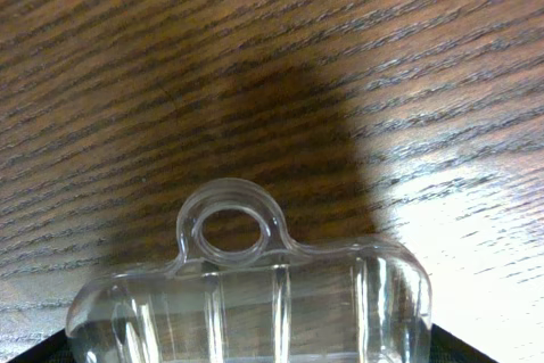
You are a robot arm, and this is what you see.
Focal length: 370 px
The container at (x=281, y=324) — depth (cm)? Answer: 7.2
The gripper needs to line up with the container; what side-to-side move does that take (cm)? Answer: right 0.6
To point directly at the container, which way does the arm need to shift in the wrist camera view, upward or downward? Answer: up
